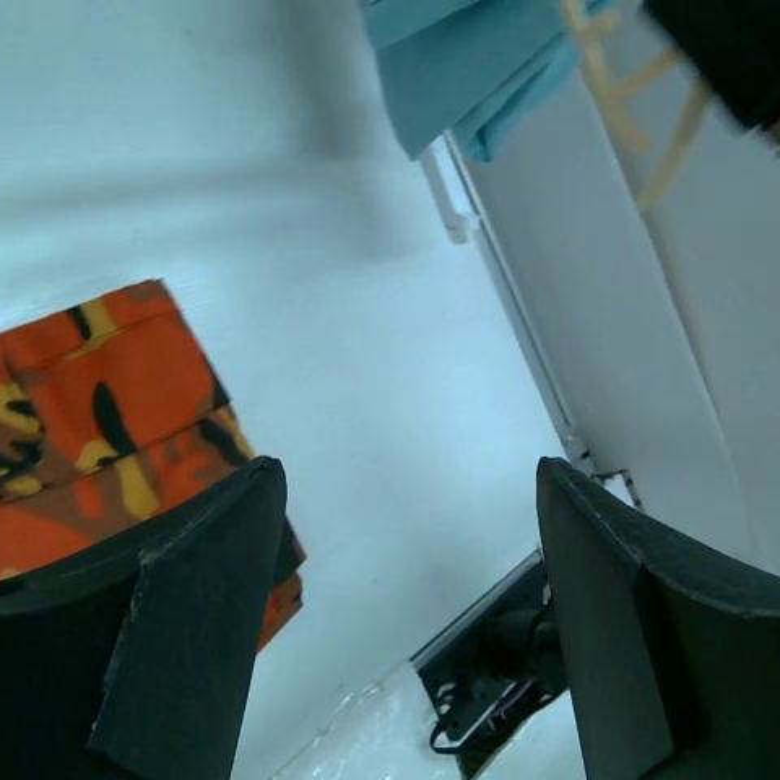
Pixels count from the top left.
teleop check: sideways distance from claw to the cloth @ (467,65) in millimeters? Digits only. Count right as positive.
Answer: 34
What's the distance from my viewpoint to the cloth @ (467,65) in millimeters? Digits only.
Answer: 497
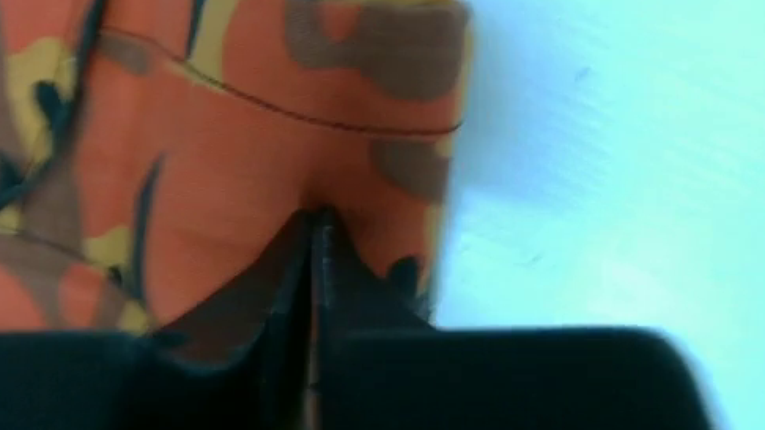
teleop check: sideways distance from claw to the cloth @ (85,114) in millimeters? Digits only. Use signs: + is right.
Answer: -72
What's the distance from my viewpoint to the cloth in millimeters? Digits only.
Answer: 191
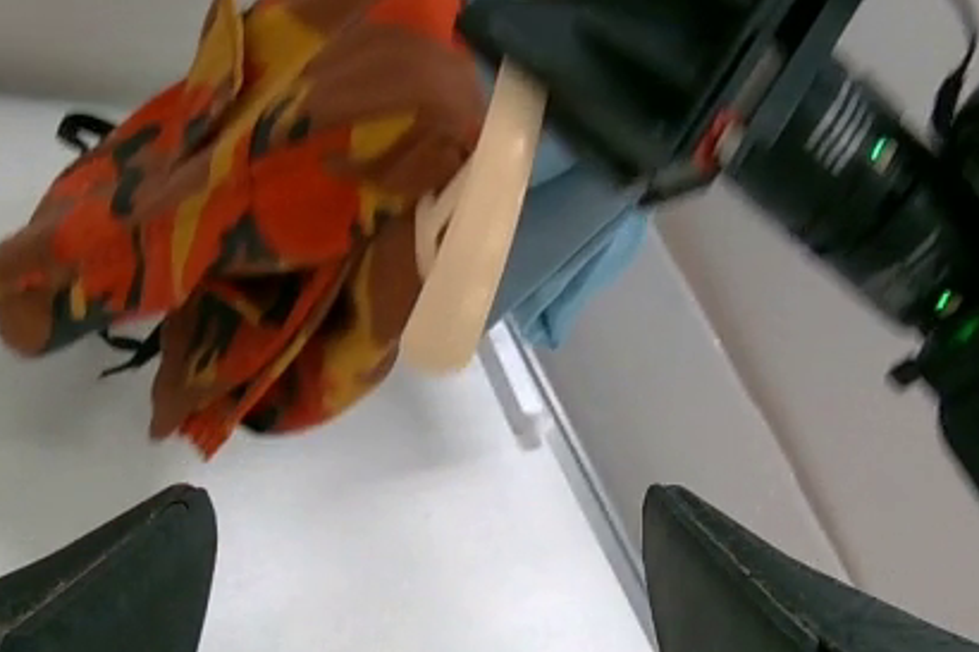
teleop check: sideways distance from claw to the cloth @ (242,208) in millimeters? Digits only. Count right as positive.
Answer: -87
What's the distance from my viewpoint to the cloth @ (242,208) in millimeters? Digits only.
Answer: 398
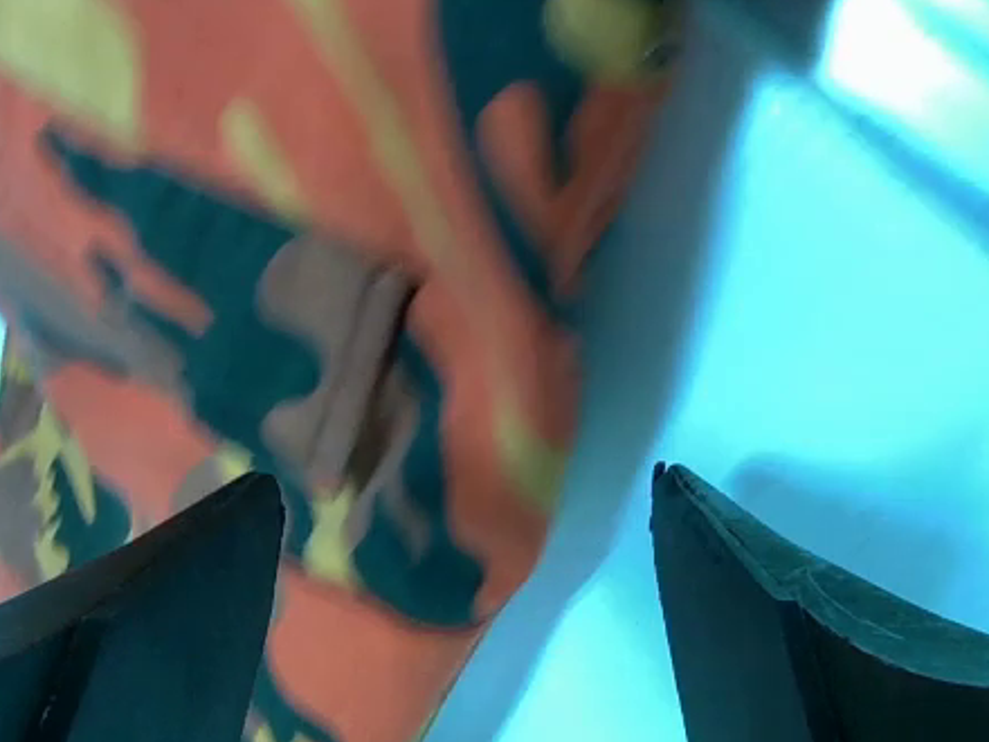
teleop check: sideways distance from claw to the cloth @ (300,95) in millimeters? Digits only. Count right as positive.
Answer: -29
What's the distance from my viewpoint to the cloth in millimeters? Digits only.
Answer: 154
